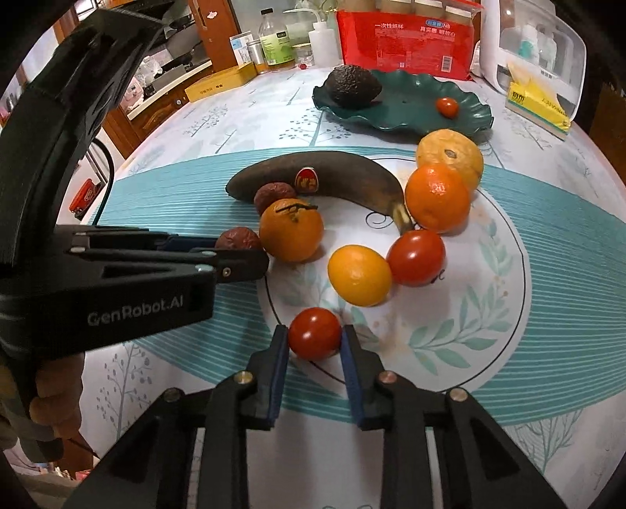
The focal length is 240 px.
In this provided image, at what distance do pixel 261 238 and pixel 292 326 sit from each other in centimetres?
5.7

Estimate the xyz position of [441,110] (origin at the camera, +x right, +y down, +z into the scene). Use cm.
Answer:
(15.8, -19.7, 21.6)

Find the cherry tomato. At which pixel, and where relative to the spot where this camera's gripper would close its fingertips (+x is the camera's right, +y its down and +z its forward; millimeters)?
[315,339], offset (0, -4, -21)

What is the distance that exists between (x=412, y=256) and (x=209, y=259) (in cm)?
10.0

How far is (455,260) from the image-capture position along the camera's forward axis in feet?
0.454

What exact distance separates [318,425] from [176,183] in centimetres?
28.9

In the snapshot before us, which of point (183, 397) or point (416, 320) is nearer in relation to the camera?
point (183, 397)

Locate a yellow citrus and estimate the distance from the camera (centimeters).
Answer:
(359, 275), 11.7 centimeters

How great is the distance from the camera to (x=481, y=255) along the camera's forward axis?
13.6cm

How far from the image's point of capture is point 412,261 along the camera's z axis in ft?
0.389

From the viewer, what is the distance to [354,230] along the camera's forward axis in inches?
6.40

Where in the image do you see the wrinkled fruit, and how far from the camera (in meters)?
[238, 239], 0.140 meters

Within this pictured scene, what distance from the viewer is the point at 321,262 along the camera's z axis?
0.508ft

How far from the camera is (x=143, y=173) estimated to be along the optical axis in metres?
0.295

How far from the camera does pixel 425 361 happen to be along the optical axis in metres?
0.113

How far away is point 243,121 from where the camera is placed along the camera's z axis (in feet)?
0.978

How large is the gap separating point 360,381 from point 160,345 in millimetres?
146

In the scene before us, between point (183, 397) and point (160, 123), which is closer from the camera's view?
point (183, 397)

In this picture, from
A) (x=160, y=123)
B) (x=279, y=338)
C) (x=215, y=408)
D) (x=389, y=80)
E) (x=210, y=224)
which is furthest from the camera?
(x=160, y=123)

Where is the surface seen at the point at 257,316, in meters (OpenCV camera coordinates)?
(-0.035, 0.029, 0.144)
